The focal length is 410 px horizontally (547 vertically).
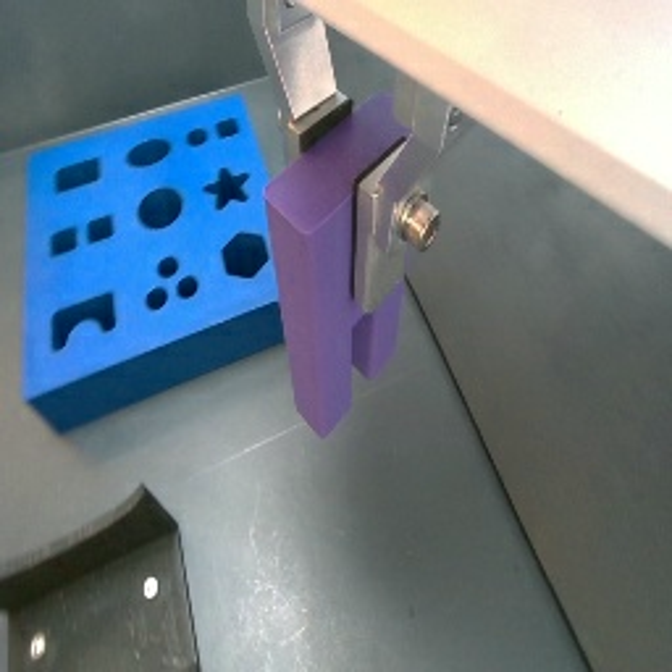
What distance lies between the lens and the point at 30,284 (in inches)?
13.85

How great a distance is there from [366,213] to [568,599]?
11.03 inches

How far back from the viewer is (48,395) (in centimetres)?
31.4

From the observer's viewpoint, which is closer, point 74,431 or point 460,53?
point 460,53

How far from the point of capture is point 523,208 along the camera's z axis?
0.332 meters

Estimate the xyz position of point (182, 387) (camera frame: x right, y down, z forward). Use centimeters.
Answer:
(-13.1, 3.4, 36.7)

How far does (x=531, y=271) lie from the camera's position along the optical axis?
12.73 inches

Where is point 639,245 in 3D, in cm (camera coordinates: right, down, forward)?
(21.0, -4.6, 27.3)

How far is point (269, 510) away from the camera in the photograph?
323mm

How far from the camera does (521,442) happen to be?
1.043 feet

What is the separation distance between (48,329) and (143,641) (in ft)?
0.653

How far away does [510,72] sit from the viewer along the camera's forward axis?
66mm

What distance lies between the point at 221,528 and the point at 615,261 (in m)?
0.323

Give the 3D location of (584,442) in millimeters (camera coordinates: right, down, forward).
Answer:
(181, 56, 287)

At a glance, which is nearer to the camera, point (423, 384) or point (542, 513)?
point (542, 513)

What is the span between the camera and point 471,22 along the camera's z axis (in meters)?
0.071

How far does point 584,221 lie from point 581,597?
200 millimetres

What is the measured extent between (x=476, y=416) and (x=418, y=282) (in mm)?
112

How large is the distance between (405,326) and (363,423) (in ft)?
0.287

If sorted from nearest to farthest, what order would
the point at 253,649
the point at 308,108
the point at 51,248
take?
1. the point at 308,108
2. the point at 253,649
3. the point at 51,248

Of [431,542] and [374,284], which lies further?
[431,542]

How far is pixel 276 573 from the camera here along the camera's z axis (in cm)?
30.4

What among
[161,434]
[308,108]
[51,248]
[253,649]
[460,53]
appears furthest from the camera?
[51,248]
